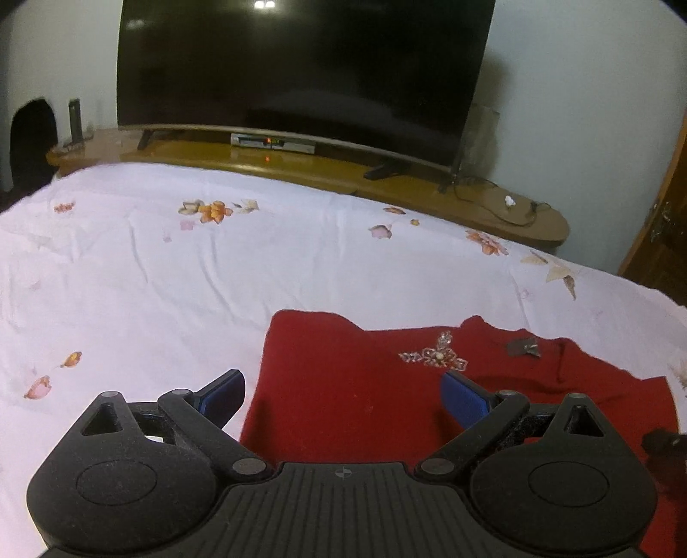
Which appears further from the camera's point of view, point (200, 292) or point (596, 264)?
point (596, 264)

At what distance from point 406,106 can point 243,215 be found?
0.608m

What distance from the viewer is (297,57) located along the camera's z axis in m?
0.688

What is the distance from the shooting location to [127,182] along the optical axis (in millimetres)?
413

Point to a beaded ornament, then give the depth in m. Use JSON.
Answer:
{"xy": [435, 356], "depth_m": 0.254}

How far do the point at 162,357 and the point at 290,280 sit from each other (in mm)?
142

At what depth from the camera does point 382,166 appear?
2.775 feet

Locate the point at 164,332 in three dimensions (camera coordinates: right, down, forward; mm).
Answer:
(-144, 29, 230)

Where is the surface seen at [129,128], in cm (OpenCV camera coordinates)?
(-78.8, -61.6, 86.6)

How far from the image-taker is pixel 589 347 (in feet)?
1.015

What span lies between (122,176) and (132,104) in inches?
28.00

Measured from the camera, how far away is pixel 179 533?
0.038 m

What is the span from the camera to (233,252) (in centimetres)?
32.4

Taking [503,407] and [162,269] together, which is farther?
[162,269]

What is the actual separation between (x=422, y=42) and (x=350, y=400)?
0.848m

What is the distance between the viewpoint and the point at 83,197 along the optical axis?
359 mm

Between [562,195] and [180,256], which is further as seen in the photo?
[562,195]

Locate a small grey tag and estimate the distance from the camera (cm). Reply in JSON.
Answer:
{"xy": [521, 347], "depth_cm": 27.8}

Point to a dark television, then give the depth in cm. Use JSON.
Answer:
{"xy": [301, 69], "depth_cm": 71.1}

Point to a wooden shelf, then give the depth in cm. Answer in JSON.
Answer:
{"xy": [301, 168], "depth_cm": 81.0}

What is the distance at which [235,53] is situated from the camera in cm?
69.0
